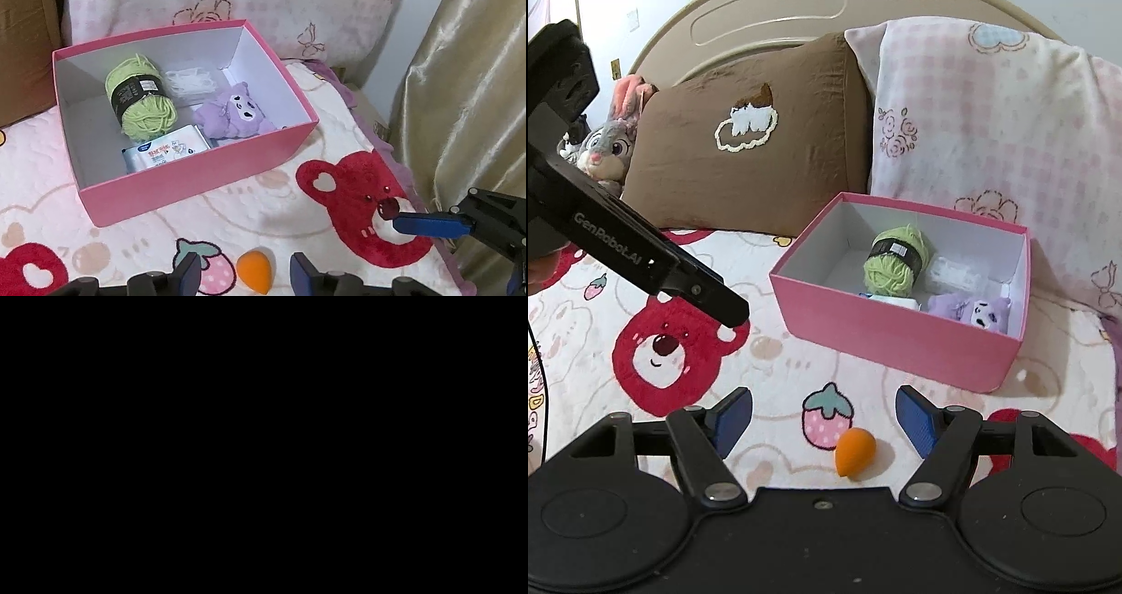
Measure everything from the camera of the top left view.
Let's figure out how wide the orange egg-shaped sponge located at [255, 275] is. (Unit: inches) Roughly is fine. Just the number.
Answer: 2
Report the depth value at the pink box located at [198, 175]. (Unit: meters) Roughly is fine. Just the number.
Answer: 0.32
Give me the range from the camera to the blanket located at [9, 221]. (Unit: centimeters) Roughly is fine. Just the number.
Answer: 28
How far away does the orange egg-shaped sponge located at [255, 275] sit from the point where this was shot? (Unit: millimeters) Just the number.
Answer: 339
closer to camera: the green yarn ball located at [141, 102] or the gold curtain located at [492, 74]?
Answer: green yarn ball
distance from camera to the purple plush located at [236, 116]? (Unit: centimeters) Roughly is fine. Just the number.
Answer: 39
